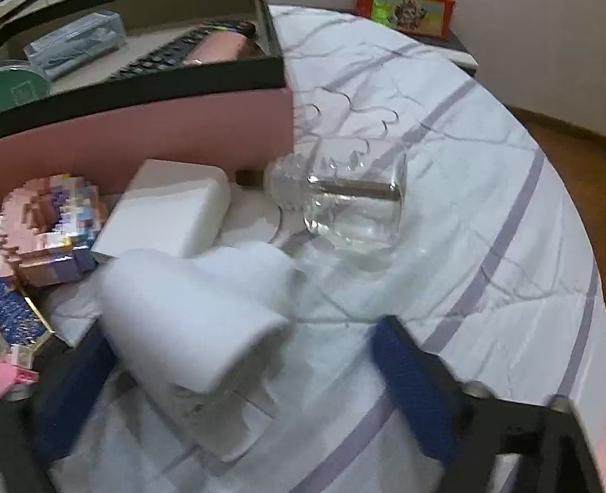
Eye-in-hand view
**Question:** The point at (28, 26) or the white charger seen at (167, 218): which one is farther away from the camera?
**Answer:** the point at (28, 26)

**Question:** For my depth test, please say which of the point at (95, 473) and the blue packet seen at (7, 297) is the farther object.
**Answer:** the blue packet seen at (7, 297)

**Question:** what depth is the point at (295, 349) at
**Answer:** 11.2 cm

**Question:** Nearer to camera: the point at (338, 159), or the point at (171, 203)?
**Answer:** the point at (171, 203)

